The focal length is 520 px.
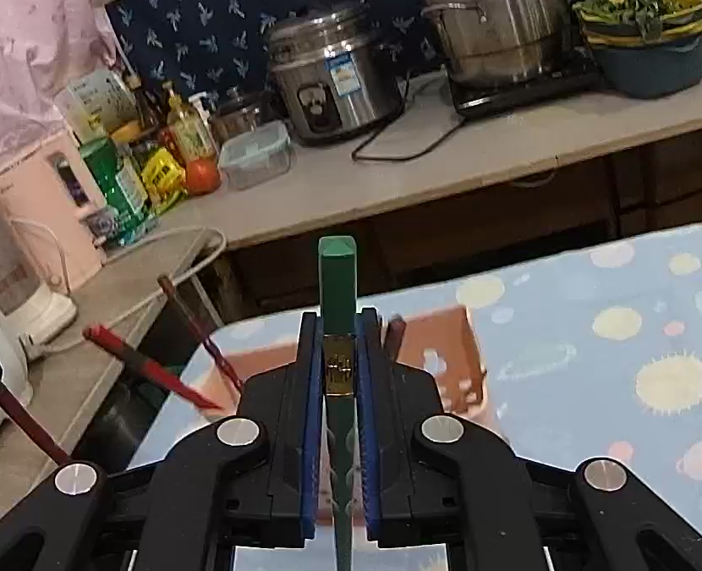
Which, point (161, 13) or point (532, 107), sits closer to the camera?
point (532, 107)

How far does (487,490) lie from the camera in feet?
0.220

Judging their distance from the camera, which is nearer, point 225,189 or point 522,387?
point 522,387

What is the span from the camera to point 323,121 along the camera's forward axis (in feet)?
3.266

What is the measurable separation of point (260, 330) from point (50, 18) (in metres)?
0.942

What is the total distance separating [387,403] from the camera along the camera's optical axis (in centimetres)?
8.9

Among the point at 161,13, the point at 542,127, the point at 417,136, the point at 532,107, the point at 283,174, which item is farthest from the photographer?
the point at 161,13

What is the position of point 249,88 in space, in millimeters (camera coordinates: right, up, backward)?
(-273, 523, -1319)

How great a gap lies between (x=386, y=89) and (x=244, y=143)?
31.6cm

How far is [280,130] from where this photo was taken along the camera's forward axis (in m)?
1.036

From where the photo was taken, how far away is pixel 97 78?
118.4 cm

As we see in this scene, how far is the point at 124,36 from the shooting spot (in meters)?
1.225

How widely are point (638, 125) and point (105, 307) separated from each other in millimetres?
834

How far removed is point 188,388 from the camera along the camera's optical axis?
0.325 metres

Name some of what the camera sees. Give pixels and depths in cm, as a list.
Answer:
- green chopstick (338, 300): 10.6 cm

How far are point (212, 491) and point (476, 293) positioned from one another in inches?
20.35

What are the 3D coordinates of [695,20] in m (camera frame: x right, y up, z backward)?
(0.552, 0.389, -0.616)

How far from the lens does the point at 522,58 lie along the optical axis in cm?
81.9
